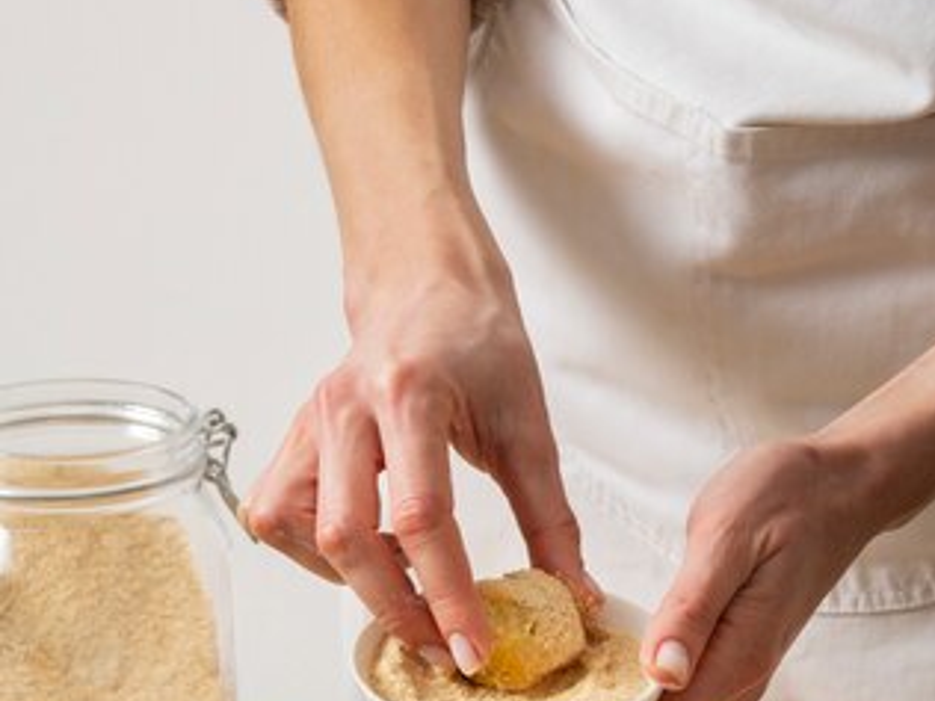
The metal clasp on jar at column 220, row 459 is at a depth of 2.0 metres.
